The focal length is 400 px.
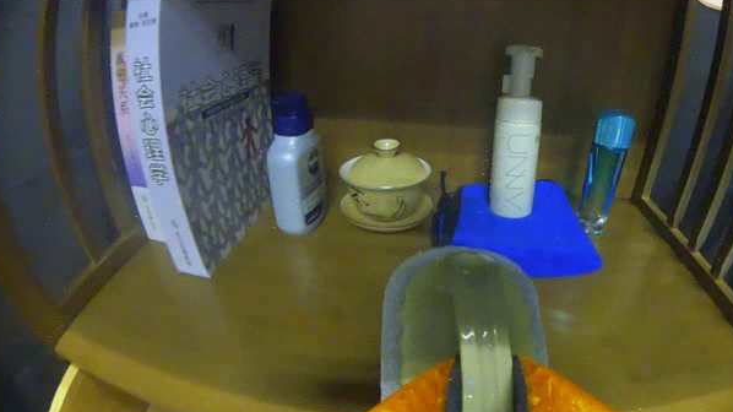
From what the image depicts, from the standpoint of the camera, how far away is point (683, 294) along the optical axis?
0.246 metres

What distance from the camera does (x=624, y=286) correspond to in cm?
26.9

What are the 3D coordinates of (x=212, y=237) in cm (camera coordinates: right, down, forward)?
(-12.9, 2.9, 31.5)

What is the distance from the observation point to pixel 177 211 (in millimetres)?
275

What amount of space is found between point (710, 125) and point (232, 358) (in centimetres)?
44.1

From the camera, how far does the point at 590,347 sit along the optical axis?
22.0 cm

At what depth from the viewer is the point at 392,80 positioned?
400 millimetres

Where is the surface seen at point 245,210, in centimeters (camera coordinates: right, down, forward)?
(-11.5, 0.5, 36.8)

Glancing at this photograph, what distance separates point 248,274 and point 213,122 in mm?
138

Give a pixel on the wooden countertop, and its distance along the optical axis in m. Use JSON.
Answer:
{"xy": [280, 324], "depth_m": 0.264}

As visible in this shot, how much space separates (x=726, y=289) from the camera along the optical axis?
0.724ft

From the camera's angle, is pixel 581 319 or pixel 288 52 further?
pixel 288 52

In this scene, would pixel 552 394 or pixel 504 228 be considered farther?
pixel 504 228

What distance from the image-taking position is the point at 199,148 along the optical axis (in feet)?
0.929

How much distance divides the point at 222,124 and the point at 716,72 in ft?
1.422

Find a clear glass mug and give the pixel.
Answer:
(461, 313)

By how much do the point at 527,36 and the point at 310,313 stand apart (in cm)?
35.2

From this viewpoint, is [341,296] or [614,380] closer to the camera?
[614,380]

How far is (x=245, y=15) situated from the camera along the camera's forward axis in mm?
299
